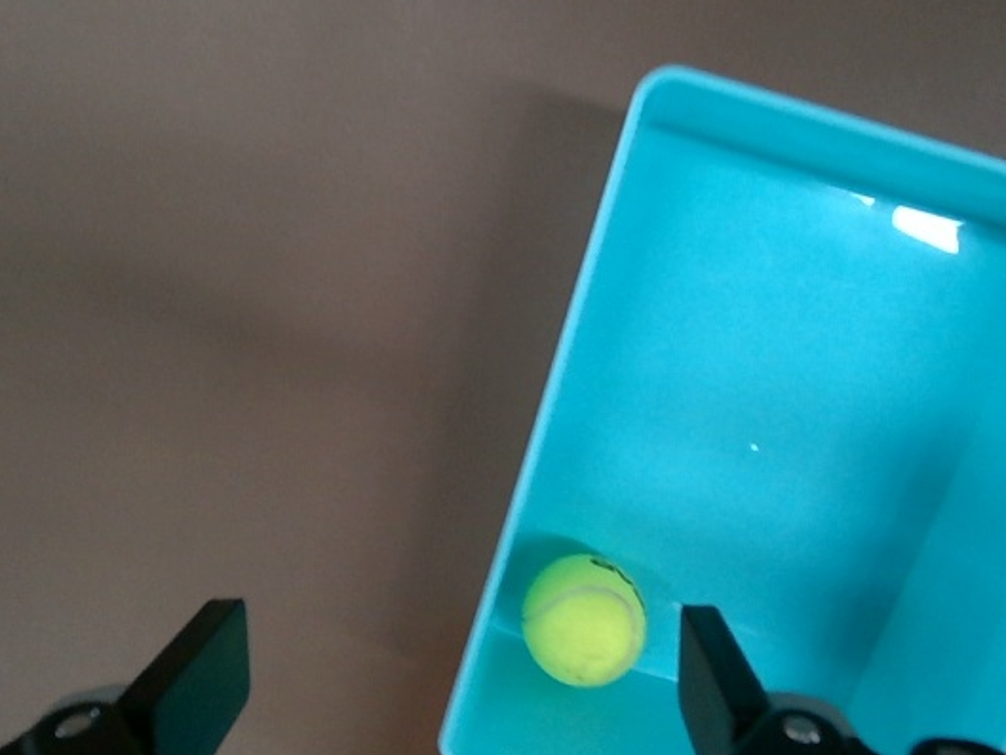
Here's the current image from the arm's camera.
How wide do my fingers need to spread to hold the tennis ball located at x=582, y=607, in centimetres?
6.0 centimetres
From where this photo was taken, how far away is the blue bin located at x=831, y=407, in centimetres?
38.6 centimetres
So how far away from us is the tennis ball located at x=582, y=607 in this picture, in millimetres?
356 millimetres
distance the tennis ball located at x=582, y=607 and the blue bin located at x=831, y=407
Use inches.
6.6 inches
